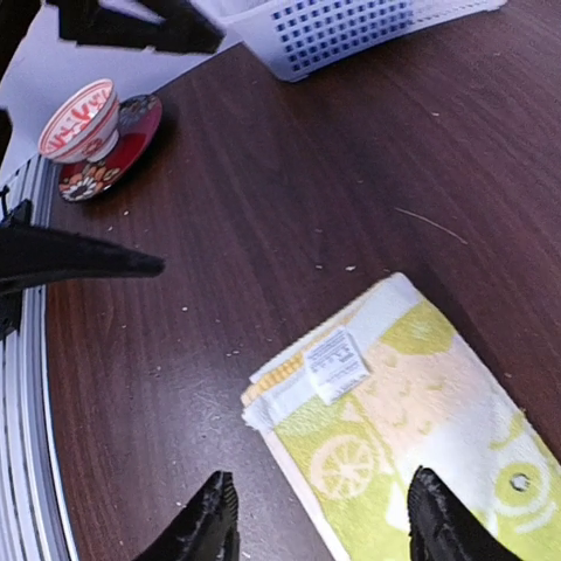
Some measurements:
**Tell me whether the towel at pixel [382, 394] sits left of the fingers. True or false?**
false

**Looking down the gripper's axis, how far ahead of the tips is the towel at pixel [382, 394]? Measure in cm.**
around 9.7 cm

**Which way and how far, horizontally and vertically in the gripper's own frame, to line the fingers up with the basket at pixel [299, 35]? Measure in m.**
left 0.017 m, up 0.160 m

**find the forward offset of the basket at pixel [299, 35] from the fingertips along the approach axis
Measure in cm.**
around 29.8 cm

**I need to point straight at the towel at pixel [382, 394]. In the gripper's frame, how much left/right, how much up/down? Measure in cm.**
right 3.3 cm, down 5.0 cm

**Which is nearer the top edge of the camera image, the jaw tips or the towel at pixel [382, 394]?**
the towel at pixel [382, 394]

